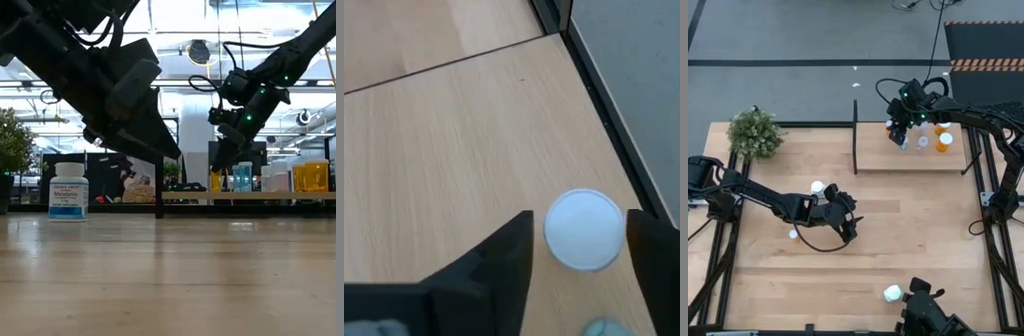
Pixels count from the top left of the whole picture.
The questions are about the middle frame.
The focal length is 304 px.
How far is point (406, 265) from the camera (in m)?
0.15
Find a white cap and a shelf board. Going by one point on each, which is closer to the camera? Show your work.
White cap: pixel (584, 230), depth ≈ 9.4 cm
Shelf board: pixel (437, 168), depth ≈ 16.3 cm
Compare the depths: 9.4 < 16.3
Answer: white cap
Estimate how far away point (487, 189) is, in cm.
16.1
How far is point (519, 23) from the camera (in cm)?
24.8
